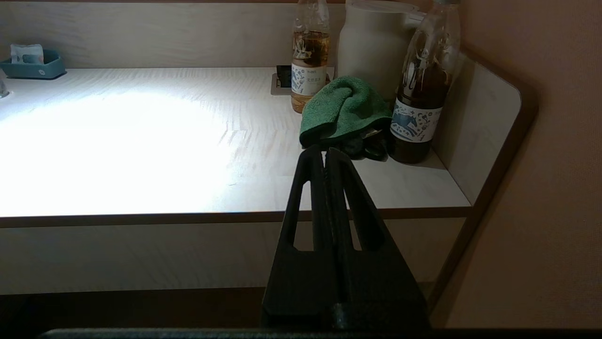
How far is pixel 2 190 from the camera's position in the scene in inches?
15.71

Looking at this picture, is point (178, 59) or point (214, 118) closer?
point (214, 118)

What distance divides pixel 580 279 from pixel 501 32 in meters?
0.278

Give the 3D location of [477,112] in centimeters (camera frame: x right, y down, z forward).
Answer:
(21.6, -7.1, 37.1)

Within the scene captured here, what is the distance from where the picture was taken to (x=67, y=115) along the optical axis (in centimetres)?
56.2

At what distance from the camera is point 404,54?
0.483m

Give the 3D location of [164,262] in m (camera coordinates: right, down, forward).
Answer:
(-0.194, 0.129, 0.422)

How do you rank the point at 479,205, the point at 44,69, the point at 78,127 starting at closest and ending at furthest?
1. the point at 479,205
2. the point at 78,127
3. the point at 44,69

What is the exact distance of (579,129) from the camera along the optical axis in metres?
0.272

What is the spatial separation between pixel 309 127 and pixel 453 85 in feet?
0.694

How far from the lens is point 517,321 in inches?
14.11

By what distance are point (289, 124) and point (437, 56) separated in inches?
10.55

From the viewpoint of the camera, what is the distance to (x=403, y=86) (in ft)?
1.325

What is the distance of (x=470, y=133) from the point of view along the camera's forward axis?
1.272ft

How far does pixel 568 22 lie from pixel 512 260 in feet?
0.848

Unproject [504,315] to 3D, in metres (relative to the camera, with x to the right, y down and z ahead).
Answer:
(0.256, 0.184, 0.380)

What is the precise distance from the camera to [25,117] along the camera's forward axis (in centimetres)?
55.2

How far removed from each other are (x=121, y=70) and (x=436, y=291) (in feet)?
2.782

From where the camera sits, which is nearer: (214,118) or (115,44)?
(214,118)

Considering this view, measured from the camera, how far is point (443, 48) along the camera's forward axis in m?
0.361

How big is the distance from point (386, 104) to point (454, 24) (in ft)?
0.601

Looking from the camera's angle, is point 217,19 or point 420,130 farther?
point 217,19

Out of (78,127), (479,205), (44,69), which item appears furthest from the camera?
(44,69)
